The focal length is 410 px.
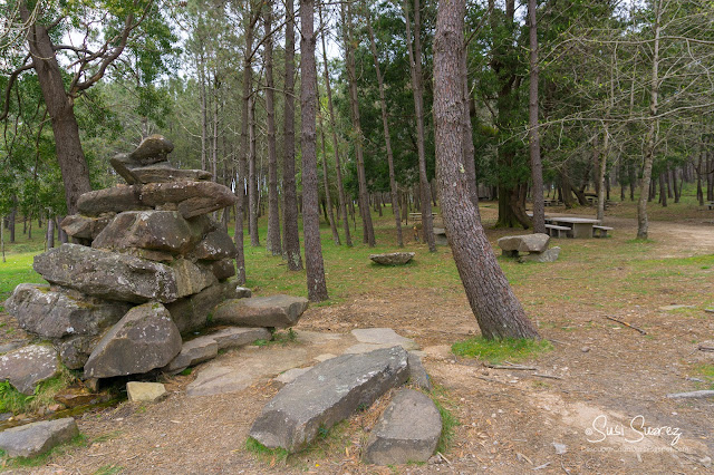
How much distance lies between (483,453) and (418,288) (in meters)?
7.60

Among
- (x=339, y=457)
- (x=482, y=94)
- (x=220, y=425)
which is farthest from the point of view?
(x=482, y=94)

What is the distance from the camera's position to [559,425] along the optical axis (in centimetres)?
363

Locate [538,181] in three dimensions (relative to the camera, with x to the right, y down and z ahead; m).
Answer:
(6.95, -2.16, 15.77)

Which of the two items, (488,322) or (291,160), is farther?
(291,160)

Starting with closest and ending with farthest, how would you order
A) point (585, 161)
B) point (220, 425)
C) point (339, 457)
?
point (339, 457) < point (220, 425) < point (585, 161)

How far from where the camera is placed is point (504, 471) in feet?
10.2

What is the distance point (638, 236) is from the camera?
16.5 m

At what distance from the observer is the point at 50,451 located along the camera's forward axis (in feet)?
12.4

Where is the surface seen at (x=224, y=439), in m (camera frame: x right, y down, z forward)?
(-1.25, 1.92, 3.89)

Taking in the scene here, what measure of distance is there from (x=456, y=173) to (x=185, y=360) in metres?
4.55

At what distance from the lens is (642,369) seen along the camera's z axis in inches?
186

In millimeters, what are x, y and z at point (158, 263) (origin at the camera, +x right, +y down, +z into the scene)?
(-2884, 382, 5988)

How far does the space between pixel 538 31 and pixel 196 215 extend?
18133 millimetres

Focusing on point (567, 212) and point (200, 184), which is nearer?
point (200, 184)

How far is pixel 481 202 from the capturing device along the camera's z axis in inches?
1731

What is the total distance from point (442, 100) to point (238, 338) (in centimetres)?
471

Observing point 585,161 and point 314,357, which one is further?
point 585,161

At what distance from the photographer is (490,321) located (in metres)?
5.63

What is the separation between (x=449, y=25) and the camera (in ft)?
18.6

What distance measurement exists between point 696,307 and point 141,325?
8526 mm

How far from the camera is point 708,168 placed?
38.1 metres

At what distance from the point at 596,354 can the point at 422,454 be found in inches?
129
